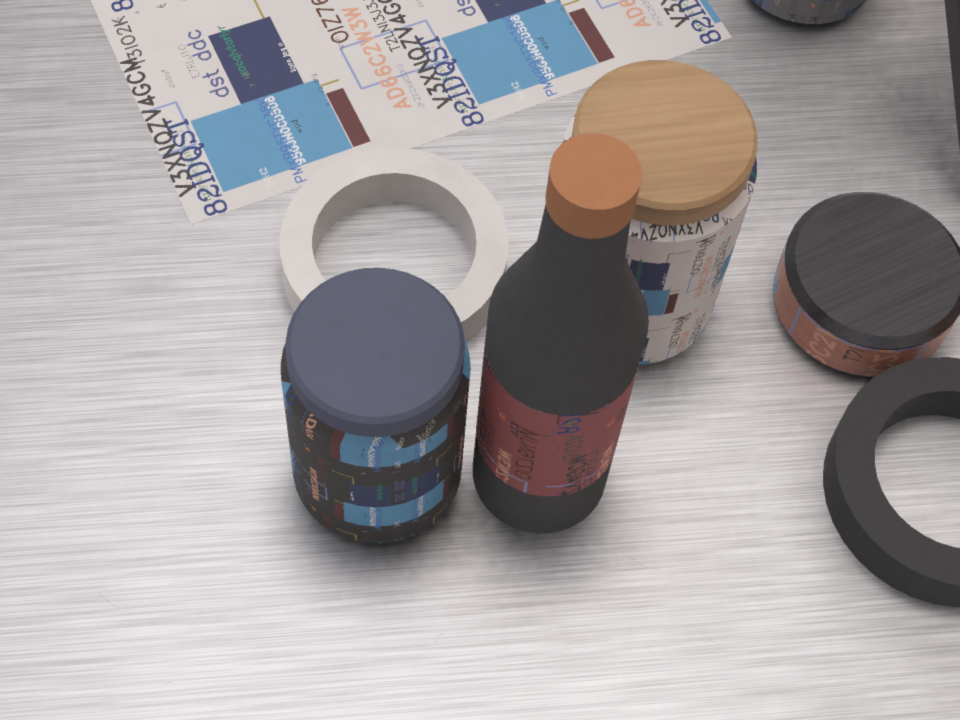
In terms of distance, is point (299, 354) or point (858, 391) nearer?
point (299, 354)

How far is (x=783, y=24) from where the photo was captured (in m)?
0.865

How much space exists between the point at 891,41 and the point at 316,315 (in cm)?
39.1

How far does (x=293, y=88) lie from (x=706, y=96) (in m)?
0.244

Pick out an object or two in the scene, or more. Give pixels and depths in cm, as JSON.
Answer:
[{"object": "can", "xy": [868, 283], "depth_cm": 74.9}, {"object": "bottle", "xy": [563, 346], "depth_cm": 58.7}]

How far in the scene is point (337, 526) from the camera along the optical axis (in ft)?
2.300

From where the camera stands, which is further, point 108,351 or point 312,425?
point 108,351

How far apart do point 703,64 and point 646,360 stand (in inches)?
7.27

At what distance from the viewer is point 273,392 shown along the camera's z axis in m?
0.747

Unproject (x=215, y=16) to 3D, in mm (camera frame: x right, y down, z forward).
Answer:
(-136, -177, 849)

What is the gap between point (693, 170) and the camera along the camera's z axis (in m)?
0.658

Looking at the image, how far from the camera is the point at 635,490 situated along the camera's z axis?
2.403 ft

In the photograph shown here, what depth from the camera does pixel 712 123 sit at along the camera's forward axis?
0.669m

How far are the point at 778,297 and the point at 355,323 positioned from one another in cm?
23.3

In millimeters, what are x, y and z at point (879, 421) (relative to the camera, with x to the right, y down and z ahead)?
(176, 27, 728)

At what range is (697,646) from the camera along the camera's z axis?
699 mm

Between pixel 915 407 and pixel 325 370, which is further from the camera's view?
pixel 915 407

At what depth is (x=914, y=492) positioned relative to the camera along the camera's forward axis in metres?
0.738
